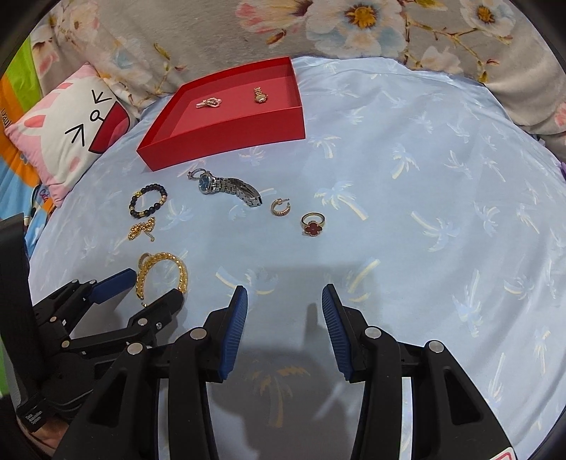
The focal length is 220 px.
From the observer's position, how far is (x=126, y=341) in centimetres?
8.7

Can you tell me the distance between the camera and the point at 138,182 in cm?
28.3

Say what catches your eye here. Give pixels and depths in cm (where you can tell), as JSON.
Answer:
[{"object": "silver watch", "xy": [226, 187], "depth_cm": 22.5}, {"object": "cartoon pillow", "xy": [71, 130]}, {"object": "gold twisted bangle", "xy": [181, 272]}, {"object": "red clover ring", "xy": [313, 224]}, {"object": "red tray", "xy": [226, 140], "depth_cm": 25.6}, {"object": "blue palm-print cloth", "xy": [424, 212], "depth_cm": 17.6}]

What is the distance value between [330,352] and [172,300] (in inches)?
4.70

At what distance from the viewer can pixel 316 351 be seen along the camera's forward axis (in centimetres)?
13.2

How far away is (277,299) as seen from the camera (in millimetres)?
157

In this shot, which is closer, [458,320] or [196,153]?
[458,320]

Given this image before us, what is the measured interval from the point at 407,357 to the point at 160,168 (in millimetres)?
356

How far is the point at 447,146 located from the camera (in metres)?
0.220

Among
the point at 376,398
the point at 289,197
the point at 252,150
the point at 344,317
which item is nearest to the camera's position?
the point at 376,398

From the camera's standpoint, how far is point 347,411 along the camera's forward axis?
0.104 meters

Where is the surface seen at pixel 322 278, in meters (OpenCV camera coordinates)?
(0.028, 0.031, 0.160)

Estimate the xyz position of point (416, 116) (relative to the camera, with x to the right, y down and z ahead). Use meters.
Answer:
(0.197, -0.181, 0.246)

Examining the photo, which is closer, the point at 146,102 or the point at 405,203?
the point at 405,203

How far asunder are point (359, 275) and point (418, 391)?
0.347ft

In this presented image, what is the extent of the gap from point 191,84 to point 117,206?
30.9cm

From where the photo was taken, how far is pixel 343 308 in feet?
0.312

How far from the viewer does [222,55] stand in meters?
0.382
